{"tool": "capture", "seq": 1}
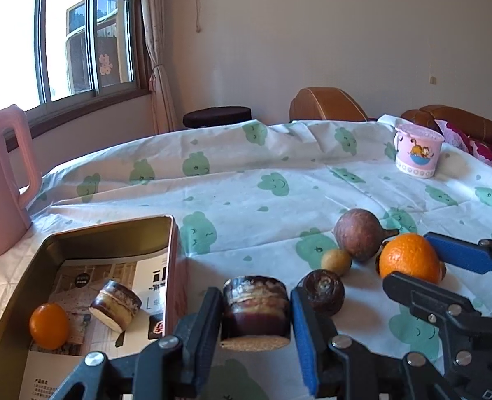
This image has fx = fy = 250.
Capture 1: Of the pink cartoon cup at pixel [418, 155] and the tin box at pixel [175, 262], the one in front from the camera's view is the tin box.
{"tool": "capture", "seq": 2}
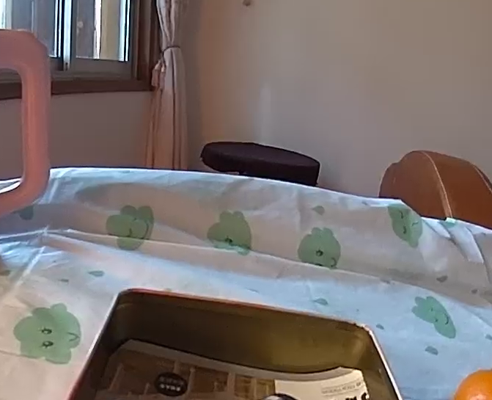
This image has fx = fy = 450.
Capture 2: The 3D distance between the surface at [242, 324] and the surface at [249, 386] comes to 3.6 centimetres.
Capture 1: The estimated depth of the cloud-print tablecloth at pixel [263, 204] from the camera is 31.3 centimetres.
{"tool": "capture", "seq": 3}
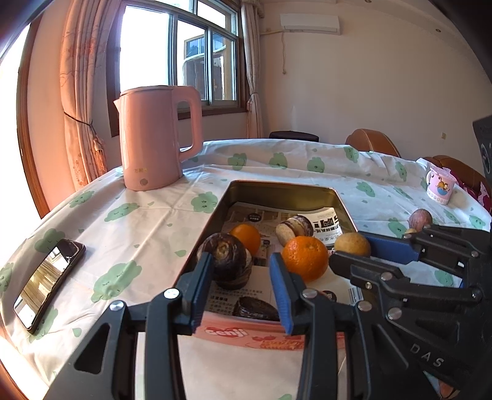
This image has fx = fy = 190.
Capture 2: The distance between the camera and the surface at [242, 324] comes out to 24.8 centimetres.
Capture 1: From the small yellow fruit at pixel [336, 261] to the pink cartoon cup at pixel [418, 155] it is 32.4 centimetres.
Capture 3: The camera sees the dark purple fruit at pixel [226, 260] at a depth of 12.6 centimetres.
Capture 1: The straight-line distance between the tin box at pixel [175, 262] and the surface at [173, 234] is 2.6 centimetres.
